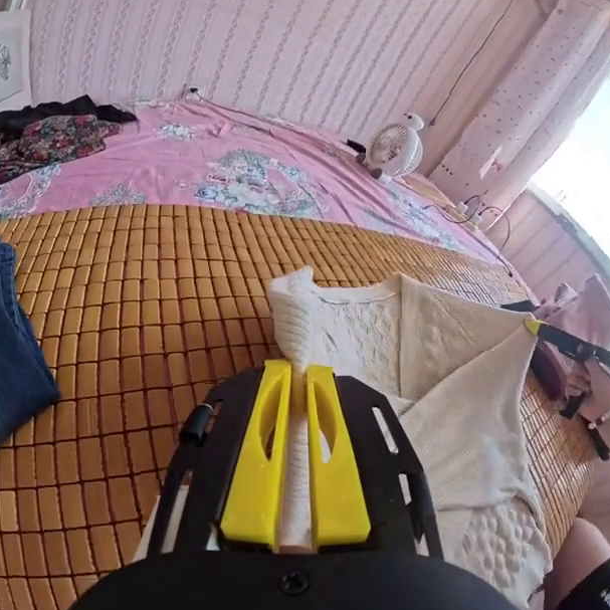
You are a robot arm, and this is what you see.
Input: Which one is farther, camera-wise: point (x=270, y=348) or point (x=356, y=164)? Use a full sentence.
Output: Of point (x=270, y=348) and point (x=356, y=164), the more distant from the viewpoint is point (x=356, y=164).
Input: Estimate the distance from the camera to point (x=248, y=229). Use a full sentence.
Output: The distance between the camera and point (x=248, y=229) comes out to 48.9 cm.
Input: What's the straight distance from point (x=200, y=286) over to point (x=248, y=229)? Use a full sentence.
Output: Measured point to point, point (x=200, y=286) and point (x=248, y=229) are 17.7 cm apart.
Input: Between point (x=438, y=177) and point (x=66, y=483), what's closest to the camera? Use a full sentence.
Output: Weighing point (x=438, y=177) against point (x=66, y=483) for camera distance, the nearer is point (x=66, y=483).
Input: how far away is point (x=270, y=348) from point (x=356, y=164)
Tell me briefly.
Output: The straight-line distance between point (x=356, y=164) and point (x=270, y=348) is 99.3 cm.
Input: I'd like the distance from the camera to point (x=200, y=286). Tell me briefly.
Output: Measured from the camera, point (x=200, y=286) is 35.3 cm away.
